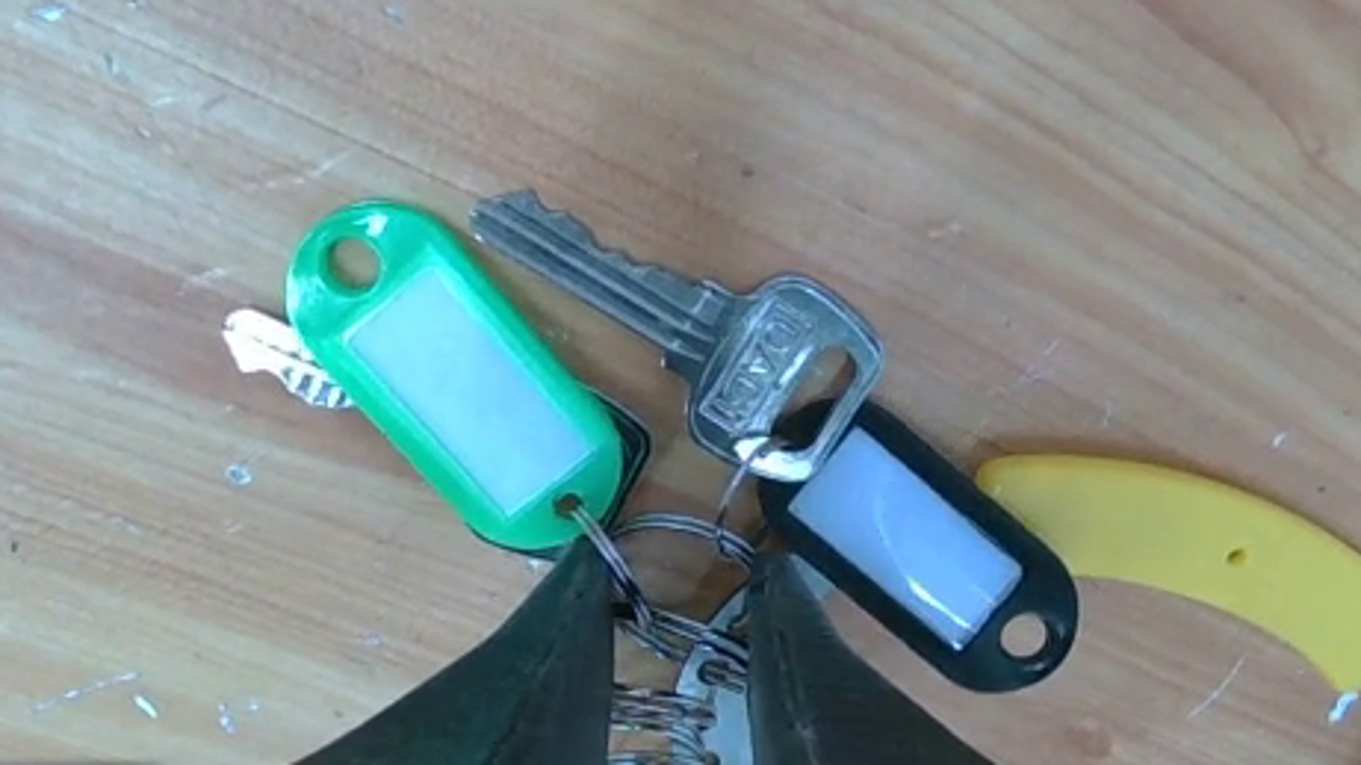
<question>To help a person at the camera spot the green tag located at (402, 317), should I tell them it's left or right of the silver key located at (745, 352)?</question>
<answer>Left</answer>
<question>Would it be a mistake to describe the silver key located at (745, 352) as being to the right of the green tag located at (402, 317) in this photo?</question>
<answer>No</answer>
